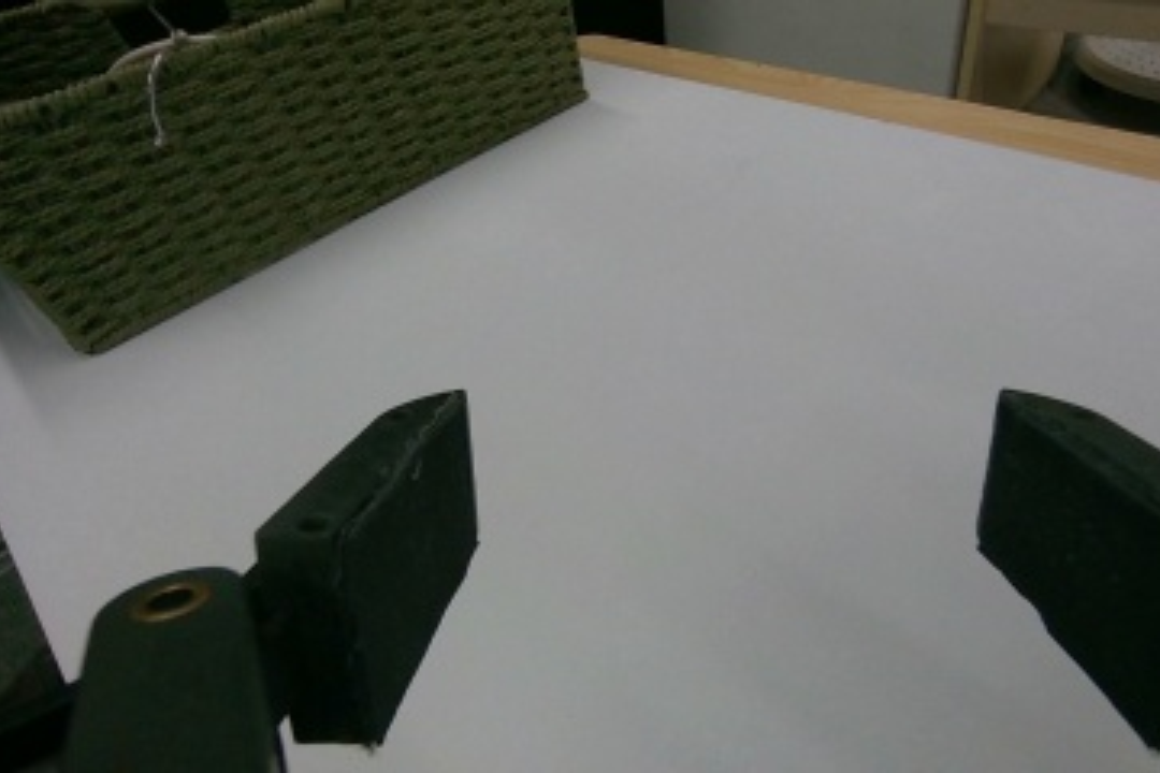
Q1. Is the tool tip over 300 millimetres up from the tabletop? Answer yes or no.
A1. no

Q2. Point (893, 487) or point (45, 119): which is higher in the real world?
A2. point (45, 119)

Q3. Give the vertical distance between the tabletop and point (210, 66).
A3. 110 millimetres

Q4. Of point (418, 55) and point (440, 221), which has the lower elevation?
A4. point (440, 221)

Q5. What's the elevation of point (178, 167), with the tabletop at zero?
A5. 71 millimetres

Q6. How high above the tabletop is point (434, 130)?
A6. 31 millimetres

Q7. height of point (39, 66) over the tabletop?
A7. 86 millimetres

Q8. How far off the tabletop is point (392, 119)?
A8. 48 millimetres

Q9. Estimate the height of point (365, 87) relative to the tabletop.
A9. 71 millimetres

